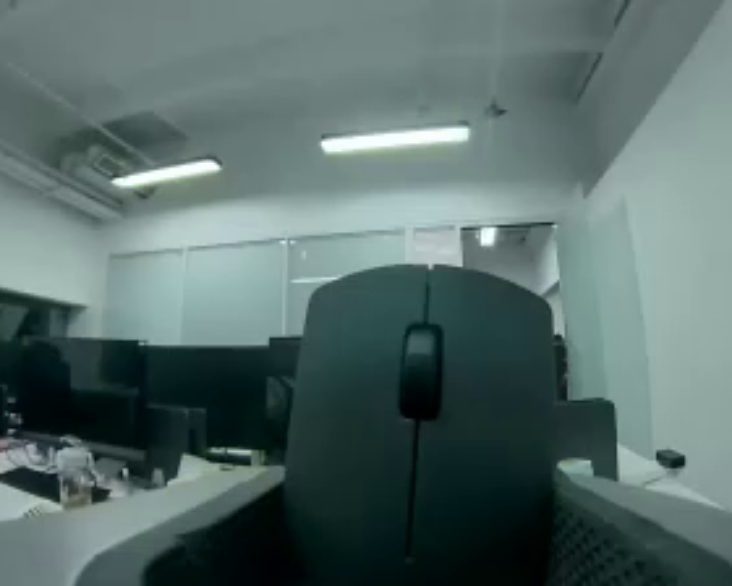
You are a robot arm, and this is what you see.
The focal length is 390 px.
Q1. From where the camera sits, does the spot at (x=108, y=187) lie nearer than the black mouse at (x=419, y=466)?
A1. nope

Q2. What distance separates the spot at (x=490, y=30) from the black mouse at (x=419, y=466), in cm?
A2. Approximately 397.9 centimeters.

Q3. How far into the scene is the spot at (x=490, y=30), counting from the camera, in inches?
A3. 120.1 inches or so.

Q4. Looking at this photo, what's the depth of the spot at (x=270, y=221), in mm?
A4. Depth: 4654 millimeters.

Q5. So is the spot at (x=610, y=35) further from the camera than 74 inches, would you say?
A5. yep

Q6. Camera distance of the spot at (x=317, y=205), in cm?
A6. Somewhere near 455.4 centimeters.

